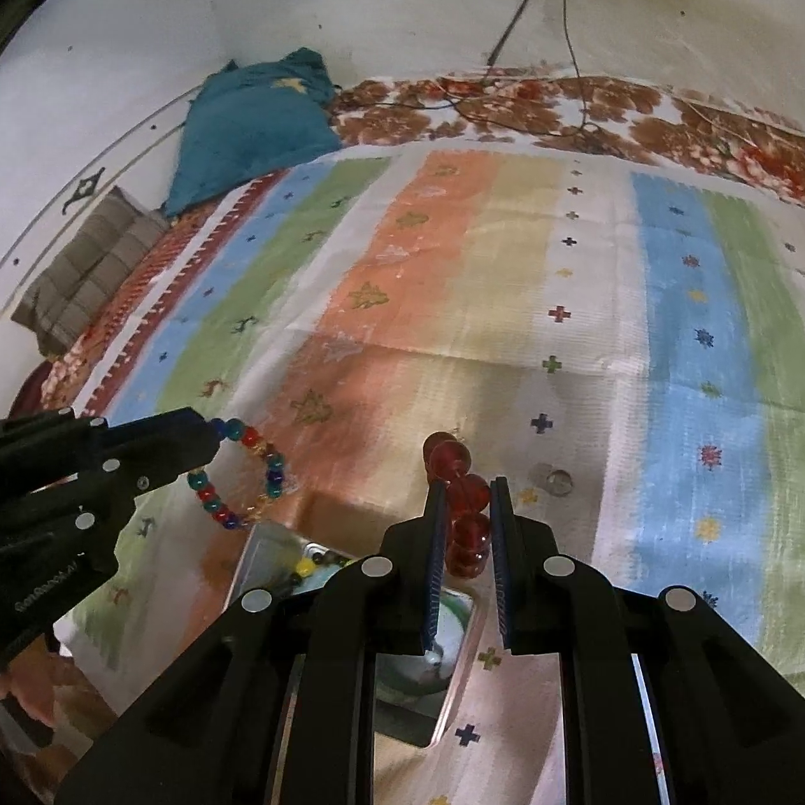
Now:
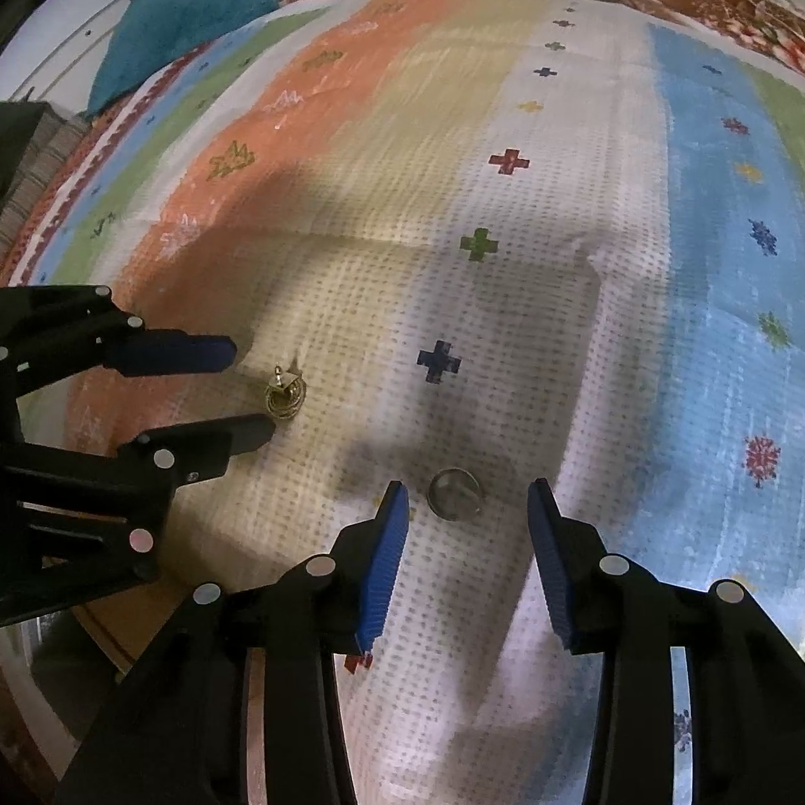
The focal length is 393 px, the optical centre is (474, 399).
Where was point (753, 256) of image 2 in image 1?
[697, 351]
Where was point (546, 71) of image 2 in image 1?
[570, 241]
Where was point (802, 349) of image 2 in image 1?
[730, 397]
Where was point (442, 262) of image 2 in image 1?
[533, 374]
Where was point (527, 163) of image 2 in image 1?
[569, 315]
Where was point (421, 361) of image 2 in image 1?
[533, 424]
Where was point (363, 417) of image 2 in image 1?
[505, 453]
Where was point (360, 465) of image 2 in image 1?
[507, 476]
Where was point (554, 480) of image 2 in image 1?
[604, 473]
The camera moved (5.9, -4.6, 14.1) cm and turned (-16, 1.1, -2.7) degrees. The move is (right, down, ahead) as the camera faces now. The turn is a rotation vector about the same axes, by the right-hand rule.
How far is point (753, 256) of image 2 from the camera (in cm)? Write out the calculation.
Match in image 1: (697, 351)
Lens distortion: too large to triangulate
Depth by eye ≈ 15.1 cm
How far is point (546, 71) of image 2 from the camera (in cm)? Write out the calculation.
Match in image 1: (570, 241)
Lens distortion: too large to triangulate
Depth by eye ≈ 19.9 cm
